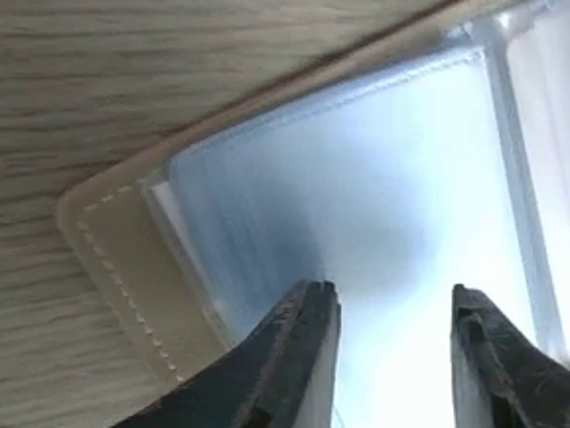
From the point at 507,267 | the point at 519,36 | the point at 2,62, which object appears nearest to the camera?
the point at 2,62

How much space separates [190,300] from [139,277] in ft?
0.04

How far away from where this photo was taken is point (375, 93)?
141mm

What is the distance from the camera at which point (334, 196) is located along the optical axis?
14.5 centimetres

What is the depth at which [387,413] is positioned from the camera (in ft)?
0.56

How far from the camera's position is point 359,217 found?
148mm

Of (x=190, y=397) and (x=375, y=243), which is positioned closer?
(x=190, y=397)

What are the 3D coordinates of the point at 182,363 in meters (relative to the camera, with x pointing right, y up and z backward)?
(-0.019, -0.029, -0.154)

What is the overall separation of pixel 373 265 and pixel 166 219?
0.04 m

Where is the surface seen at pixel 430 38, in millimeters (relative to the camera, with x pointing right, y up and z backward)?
(28, 33, -145)

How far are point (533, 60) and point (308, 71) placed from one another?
0.150ft

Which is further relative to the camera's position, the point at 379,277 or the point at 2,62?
the point at 379,277

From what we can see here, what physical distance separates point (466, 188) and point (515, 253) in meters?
0.02

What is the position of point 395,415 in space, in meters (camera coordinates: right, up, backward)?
(0.025, -0.045, -0.174)

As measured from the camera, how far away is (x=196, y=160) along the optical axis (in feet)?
0.46

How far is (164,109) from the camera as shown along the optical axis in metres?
0.14

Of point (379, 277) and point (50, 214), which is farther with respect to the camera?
point (379, 277)

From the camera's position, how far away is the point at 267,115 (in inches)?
5.51

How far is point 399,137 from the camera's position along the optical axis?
14.4 cm

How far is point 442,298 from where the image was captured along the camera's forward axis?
163 mm

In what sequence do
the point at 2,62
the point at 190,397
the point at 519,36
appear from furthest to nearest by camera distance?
the point at 519,36 > the point at 2,62 > the point at 190,397

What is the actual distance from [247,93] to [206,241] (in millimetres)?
28
